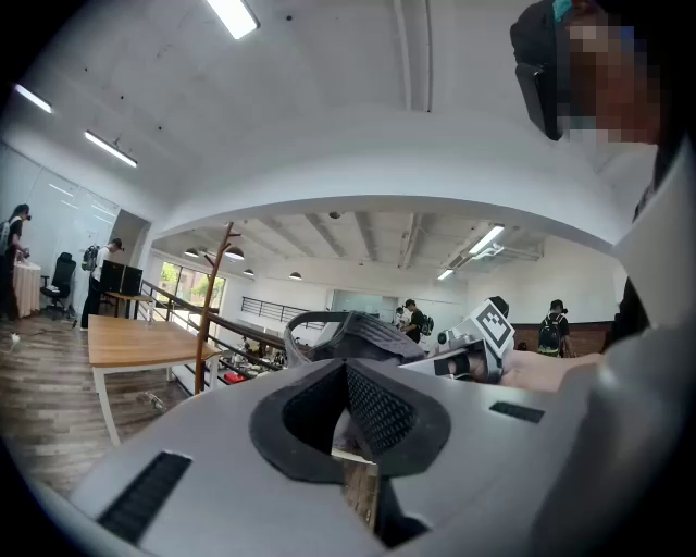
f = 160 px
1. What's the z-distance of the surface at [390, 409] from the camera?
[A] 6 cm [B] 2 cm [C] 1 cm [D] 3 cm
[A] 6 cm
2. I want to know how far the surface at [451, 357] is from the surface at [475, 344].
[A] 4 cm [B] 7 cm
[A] 4 cm
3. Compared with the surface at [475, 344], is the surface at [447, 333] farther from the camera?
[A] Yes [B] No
[A] Yes
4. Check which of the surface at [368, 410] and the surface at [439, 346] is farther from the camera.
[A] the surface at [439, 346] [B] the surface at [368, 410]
[A] the surface at [439, 346]
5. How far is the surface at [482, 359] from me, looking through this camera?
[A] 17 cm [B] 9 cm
[A] 17 cm
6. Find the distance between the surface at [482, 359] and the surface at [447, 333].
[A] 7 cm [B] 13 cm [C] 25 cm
[A] 7 cm
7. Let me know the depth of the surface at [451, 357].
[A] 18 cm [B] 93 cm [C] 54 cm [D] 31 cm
[A] 18 cm
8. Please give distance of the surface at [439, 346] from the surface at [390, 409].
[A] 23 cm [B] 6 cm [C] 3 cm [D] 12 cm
[A] 23 cm
